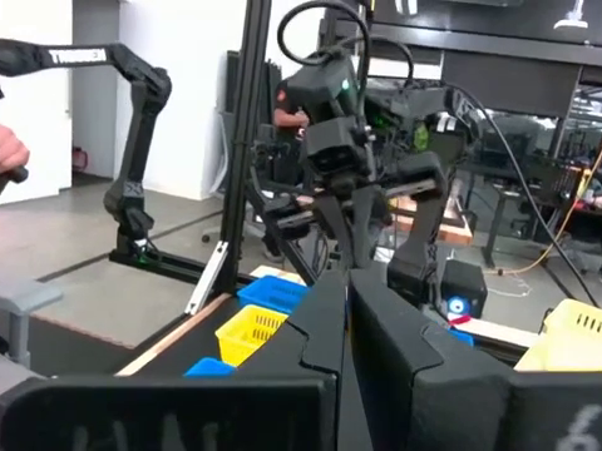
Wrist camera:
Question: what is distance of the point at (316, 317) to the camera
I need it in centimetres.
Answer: 7.7 centimetres

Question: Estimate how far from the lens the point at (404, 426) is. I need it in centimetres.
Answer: 6.3 centimetres

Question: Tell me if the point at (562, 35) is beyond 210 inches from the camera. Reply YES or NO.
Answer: NO

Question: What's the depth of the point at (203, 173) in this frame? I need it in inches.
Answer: 153.5 inches

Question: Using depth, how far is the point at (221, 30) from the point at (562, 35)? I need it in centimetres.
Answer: 286.7 centimetres

